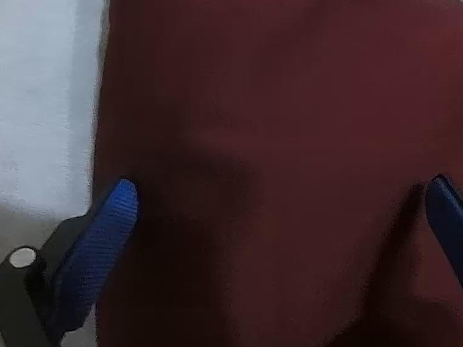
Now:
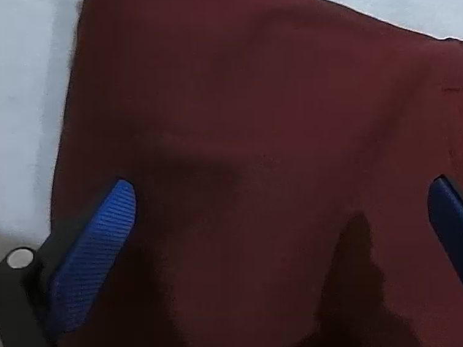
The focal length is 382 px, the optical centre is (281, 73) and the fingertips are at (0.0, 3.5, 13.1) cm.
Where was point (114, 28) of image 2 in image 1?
[146, 9]
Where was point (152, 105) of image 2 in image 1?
[193, 91]
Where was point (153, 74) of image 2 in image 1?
[192, 57]
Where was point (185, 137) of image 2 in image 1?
[233, 124]
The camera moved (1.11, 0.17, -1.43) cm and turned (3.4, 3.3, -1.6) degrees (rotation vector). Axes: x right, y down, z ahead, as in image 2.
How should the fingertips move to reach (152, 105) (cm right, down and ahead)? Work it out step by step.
In image 1: (193, 91)
Lens distortion: too large to triangulate
Depth ≈ 15.2 cm
Right of the camera ≈ -5.4 cm
Down from the camera ≈ 1.3 cm
Offset = (right, down, depth) − fingertips = (-5.4, 1.3, 15.2) − (0.0, 3.5, 13.1) = (-5.4, -2.2, 2.1) cm
Between the fingers? no
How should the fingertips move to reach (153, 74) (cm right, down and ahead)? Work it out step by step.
In image 1: (192, 57)
Lens distortion: too large to triangulate
Depth ≈ 15.8 cm
Right of the camera ≈ -5.5 cm
Down from the camera ≈ 0.0 cm
Offset = (right, down, depth) − fingertips = (-5.5, 0.0, 15.8) − (0.0, 3.5, 13.1) = (-5.5, -3.5, 2.7) cm
Between the fingers? no
